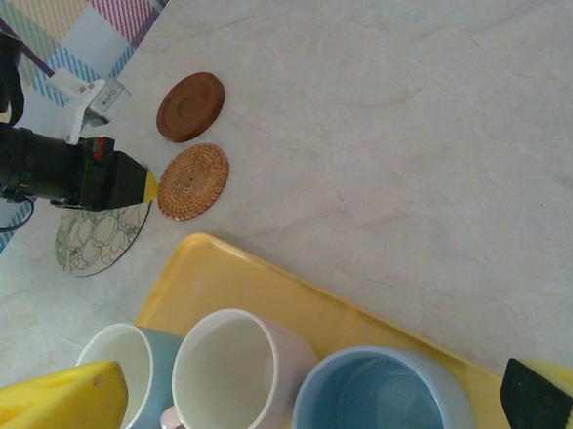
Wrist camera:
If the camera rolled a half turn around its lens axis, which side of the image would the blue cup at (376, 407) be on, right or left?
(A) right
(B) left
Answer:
(B)
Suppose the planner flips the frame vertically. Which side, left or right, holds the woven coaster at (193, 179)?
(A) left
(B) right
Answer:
(A)
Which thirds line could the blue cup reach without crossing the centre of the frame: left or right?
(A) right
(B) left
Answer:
(A)
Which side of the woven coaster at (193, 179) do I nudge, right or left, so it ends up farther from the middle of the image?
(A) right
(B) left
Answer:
(A)
